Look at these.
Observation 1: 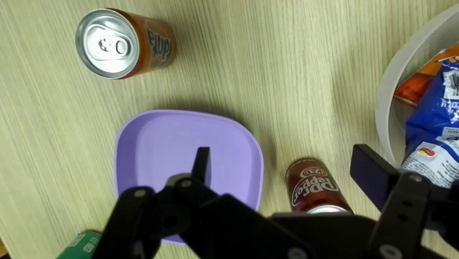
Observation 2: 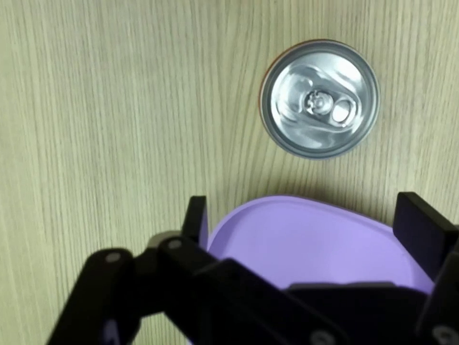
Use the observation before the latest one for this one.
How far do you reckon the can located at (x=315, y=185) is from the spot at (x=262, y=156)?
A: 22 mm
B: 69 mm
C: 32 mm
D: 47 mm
B
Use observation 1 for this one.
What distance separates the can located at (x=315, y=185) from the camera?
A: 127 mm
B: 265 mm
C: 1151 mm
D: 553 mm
B
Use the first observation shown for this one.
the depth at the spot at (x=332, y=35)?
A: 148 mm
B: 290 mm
B
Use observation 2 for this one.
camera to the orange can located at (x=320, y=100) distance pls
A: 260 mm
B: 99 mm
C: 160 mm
C
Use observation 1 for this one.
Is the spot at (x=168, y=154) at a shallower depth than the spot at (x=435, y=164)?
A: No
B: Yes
A
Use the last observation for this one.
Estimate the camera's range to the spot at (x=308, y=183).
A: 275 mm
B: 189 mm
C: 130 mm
A
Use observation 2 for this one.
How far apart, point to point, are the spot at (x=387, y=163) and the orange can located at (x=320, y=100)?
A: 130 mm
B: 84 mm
A
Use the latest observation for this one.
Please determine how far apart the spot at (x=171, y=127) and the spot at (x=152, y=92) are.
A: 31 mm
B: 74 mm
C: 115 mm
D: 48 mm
A
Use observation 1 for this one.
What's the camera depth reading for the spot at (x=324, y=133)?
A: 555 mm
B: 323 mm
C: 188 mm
B
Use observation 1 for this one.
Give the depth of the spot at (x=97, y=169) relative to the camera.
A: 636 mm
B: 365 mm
B
